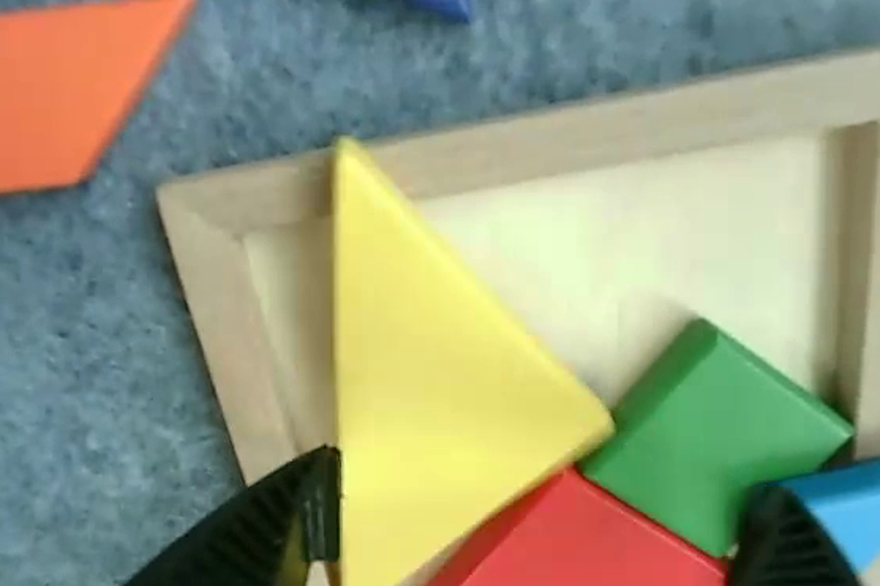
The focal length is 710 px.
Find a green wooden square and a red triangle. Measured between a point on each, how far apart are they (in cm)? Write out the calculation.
Green wooden square: pixel (713, 422), depth: about 12.9 cm
Red triangle: pixel (569, 578), depth: about 14.2 cm
Offset across the image: about 4.0 cm
Depth offset = 14.2 - 12.9 = 1.3 cm
Distance = sqrt(offset across the image^2 + depth offset^2) = sqrt(4.0^2 + 1.3^2) = 4.2 cm
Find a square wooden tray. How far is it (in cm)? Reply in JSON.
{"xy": [719, 199], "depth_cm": 12.2}
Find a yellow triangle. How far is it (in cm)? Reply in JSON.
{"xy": [460, 413], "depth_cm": 12.5}
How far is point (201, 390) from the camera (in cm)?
13.5
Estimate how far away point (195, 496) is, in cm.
14.4
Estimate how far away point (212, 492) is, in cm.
14.4
